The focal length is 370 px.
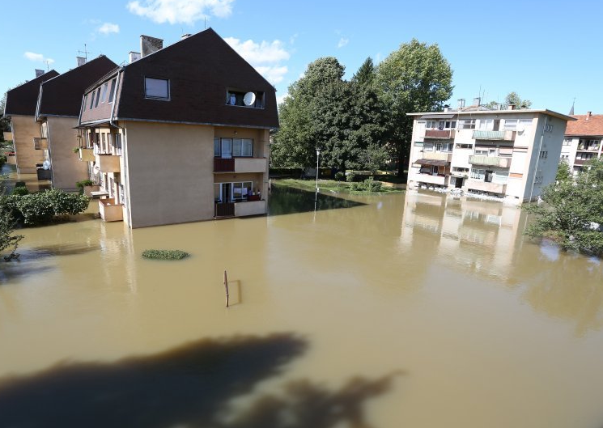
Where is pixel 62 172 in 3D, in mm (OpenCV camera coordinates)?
(-19783, -3416, 30974)

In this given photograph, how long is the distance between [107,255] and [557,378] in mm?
16621

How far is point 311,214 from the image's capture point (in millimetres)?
28220

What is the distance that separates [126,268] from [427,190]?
38193mm

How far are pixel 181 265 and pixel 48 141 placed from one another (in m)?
23.1

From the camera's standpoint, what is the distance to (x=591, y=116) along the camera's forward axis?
56850 mm

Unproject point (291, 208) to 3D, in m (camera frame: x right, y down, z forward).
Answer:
(-0.78, -0.45, 29.96)

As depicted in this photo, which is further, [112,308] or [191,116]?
[191,116]

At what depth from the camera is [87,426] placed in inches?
272

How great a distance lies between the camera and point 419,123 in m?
46.8

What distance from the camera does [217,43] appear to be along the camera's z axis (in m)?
22.2

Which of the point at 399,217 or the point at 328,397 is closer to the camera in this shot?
the point at 328,397

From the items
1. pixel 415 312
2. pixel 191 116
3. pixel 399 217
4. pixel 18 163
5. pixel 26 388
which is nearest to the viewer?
pixel 26 388

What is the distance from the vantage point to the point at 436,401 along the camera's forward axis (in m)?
8.13

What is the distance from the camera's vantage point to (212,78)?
2236 cm

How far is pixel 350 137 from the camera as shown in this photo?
44.1m

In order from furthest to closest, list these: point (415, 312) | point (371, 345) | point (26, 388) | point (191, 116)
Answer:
point (191, 116) → point (415, 312) → point (371, 345) → point (26, 388)

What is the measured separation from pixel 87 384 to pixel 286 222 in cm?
1751

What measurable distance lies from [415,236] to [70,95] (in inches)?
1138

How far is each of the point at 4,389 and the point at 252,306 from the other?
6404 millimetres

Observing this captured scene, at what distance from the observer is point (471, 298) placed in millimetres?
13776

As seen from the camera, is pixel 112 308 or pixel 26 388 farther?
pixel 112 308

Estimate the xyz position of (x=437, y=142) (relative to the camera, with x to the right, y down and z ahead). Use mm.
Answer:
(16629, -8700, 45682)
